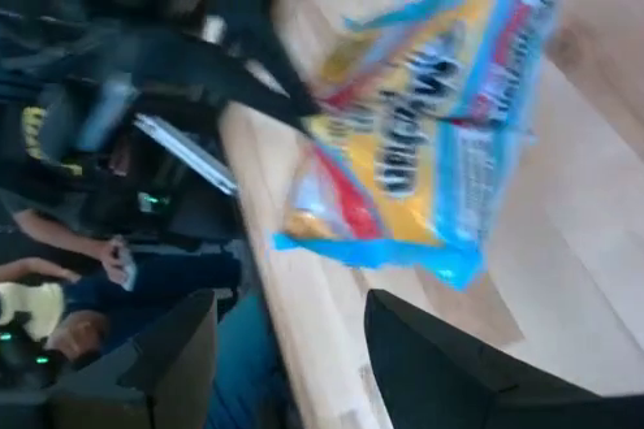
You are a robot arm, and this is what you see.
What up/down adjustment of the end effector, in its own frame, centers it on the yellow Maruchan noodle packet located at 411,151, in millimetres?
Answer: Move the gripper 30 millimetres up.
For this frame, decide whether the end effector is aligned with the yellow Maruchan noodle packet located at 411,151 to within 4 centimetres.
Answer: nope
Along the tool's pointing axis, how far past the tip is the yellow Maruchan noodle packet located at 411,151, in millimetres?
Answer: Something like 69 millimetres.
